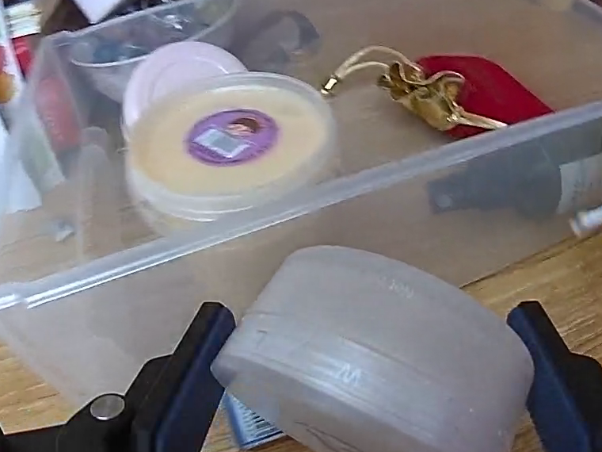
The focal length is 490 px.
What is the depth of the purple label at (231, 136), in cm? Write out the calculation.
True size ≈ 2.9 cm
Edge pixels: (186, 144), (278, 129)
Size in pixels = √((278 − 186)² + (144 − 129)²) = 93 px
Distance from the camera = focal length × true size ÷ size in pixels = 490 × 2.9 ÷ 93 = 15.3 cm
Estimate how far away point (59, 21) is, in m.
0.208
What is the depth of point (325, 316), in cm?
7.9
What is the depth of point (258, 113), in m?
0.152
